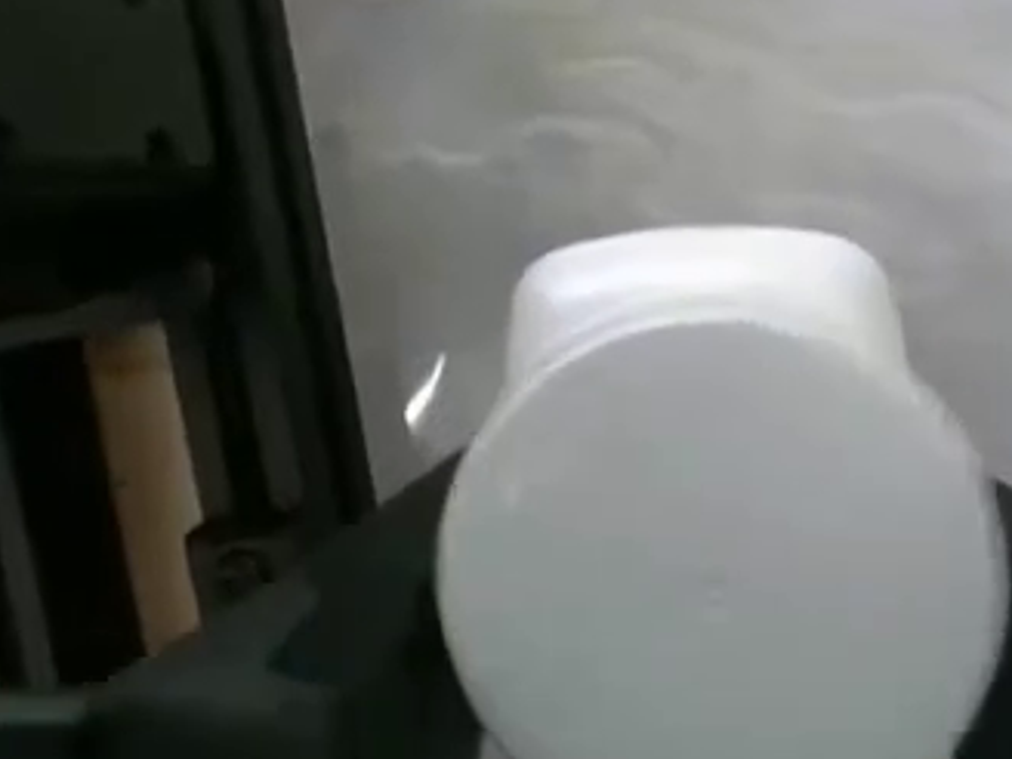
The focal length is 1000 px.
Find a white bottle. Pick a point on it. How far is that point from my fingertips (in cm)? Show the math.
Where the fingertips would meet: at (703, 484), depth: about 11.0 cm
White bottle: at (720, 566), depth: about 7.1 cm
Forward = object depth - fingertip depth = 7.1 - 11.0 = -3.9 cm
Right of the fingertips: about -0.2 cm
Down from the fingertips: about -0.1 cm
Total distance = sqrt(forward^2 + right^2 + down^2) = sqrt((-3.9)^2 + (-0.2)^2 + (-0.1)^2) = 3.9 cm
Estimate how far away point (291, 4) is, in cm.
18.5
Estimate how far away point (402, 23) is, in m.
0.181
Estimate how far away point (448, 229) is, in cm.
18.5
